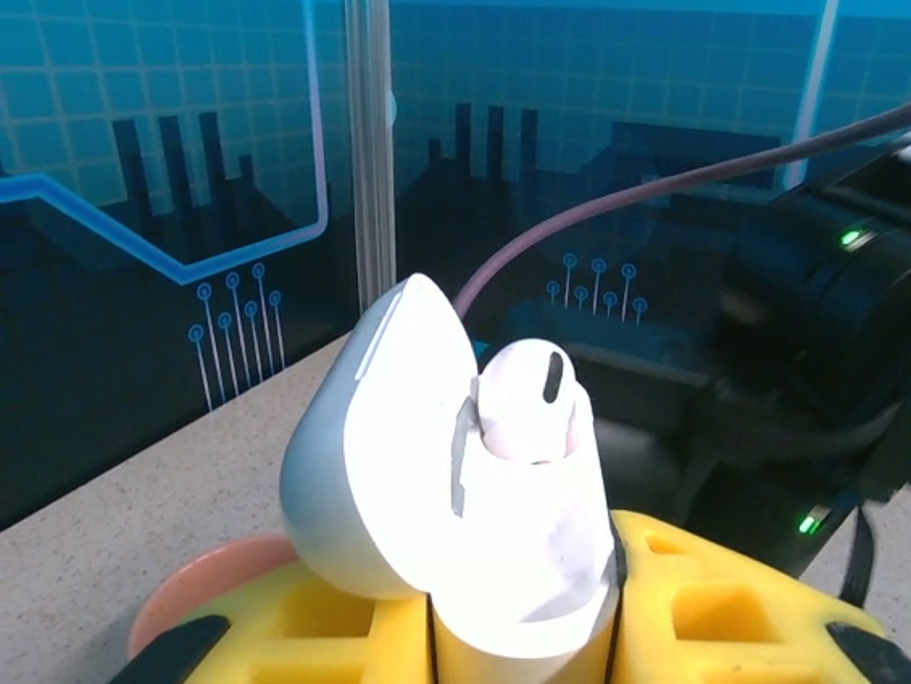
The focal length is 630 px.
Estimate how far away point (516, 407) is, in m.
0.088
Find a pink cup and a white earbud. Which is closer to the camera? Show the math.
Pink cup: pixel (220, 571), depth ≈ 37.7 cm
White earbud: pixel (524, 387), depth ≈ 9.0 cm
Compare the depths: 9.0 < 37.7
Answer: white earbud
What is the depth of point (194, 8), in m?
0.563
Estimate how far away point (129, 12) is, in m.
0.512
